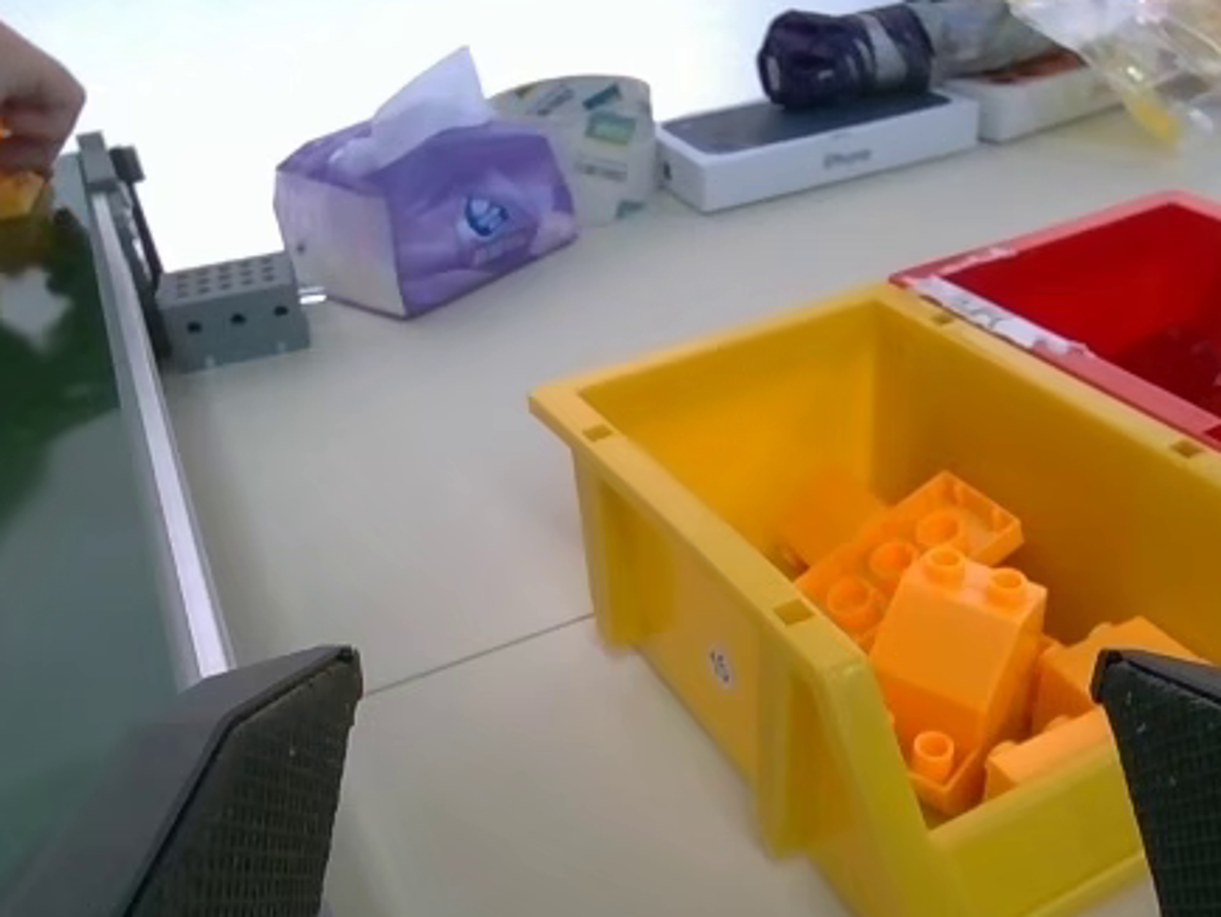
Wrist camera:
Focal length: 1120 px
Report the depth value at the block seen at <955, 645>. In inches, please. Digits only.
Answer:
9.9
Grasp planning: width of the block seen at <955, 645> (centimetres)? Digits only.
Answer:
3.6
